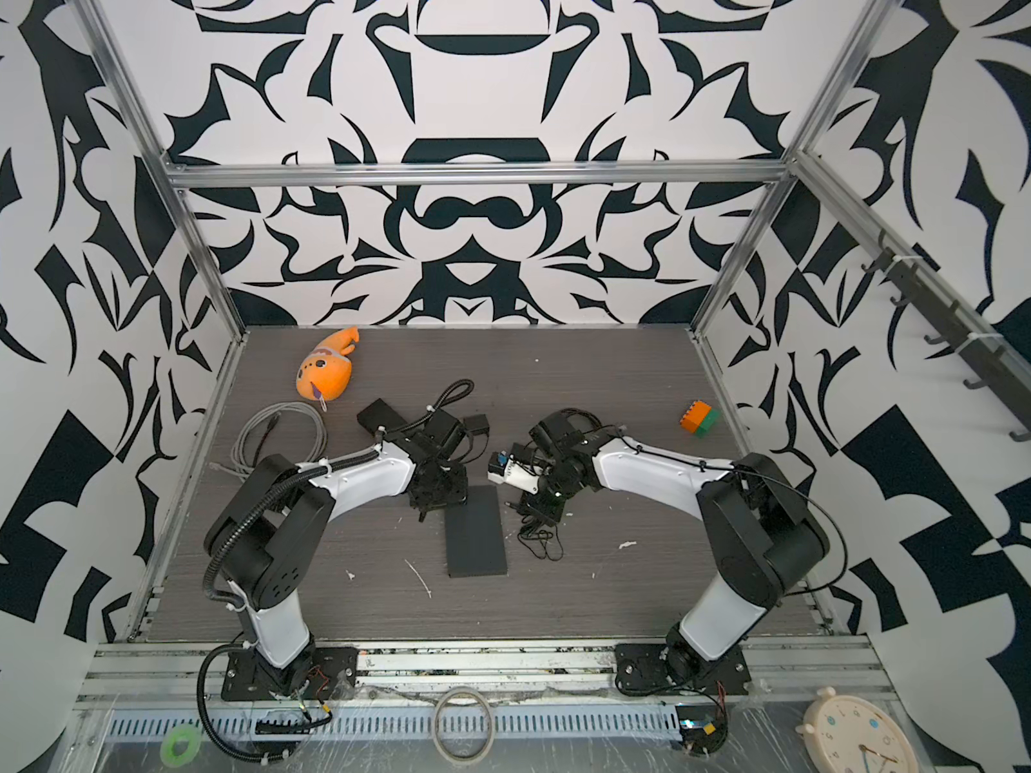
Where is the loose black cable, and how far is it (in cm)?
(275, 416), 105.2 cm
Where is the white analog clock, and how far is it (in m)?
(845, 722), 0.693 m
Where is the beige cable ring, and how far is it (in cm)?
(454, 692), 71.6 cm
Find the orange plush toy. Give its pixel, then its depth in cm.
(324, 377), 103.5 cm
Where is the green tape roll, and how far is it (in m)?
(186, 738), 0.696 m
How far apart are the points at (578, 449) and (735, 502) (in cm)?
23.3
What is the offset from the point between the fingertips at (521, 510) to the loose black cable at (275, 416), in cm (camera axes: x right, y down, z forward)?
-51.0, -16.6, 13.5
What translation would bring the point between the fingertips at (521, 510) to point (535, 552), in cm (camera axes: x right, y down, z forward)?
1.8, 6.1, -4.9
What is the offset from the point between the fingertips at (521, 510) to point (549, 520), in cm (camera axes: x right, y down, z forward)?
3.1, -1.2, -10.4
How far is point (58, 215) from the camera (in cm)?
71.3
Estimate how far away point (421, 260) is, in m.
1.141
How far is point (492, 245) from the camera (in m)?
1.115
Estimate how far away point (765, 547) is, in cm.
47.3
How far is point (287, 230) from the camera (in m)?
1.080
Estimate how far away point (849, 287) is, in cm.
83.0
